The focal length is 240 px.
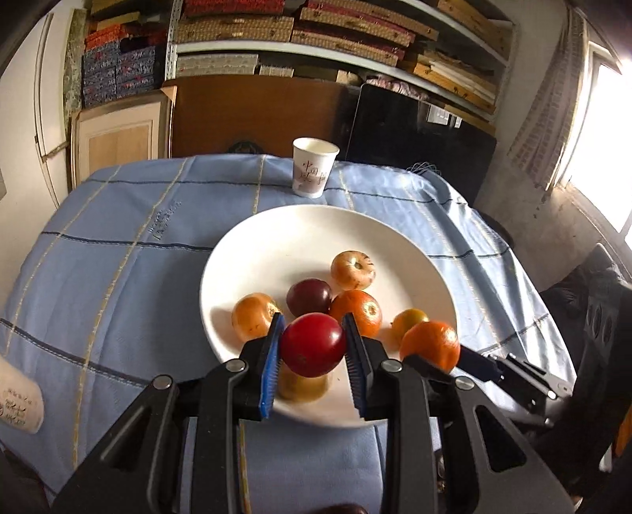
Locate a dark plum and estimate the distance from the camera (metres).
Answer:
(309, 296), 0.200 metres

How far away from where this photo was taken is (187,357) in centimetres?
17.5

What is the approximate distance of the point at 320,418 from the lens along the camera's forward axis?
13.4 centimetres

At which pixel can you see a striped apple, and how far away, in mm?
(352, 269), 234 mm

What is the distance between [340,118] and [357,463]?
123.5 cm

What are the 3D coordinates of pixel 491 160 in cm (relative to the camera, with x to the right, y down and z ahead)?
(115.0, -64.6, 115.2)

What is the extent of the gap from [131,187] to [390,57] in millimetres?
1224

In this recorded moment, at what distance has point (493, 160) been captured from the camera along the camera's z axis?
115.7cm

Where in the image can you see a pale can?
(18, 399)

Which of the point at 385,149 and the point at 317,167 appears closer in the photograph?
the point at 317,167

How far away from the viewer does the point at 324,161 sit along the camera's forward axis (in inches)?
13.42

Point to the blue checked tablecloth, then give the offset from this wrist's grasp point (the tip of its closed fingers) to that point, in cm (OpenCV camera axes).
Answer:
[119, 245], offset (-24.9, -5.5, 10.9)

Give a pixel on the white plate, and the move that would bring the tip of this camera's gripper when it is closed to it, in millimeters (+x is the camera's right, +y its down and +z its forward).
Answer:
(277, 237), offset (-40, -61, 145)

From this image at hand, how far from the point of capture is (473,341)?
23.9 centimetres

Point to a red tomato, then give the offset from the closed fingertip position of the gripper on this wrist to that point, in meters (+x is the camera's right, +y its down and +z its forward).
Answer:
[312,344], offset (0.000, 0.000, -0.033)

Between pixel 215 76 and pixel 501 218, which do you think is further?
pixel 501 218

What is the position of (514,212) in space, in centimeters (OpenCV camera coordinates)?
(125.0, -29.7, 110.0)

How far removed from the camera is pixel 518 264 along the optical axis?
1.133 feet

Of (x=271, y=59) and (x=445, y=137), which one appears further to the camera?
(x=445, y=137)

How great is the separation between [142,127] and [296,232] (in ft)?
3.567

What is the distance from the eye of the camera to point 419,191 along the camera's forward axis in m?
0.503

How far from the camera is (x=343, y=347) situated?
0.102 metres

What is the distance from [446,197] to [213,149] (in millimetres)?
1030
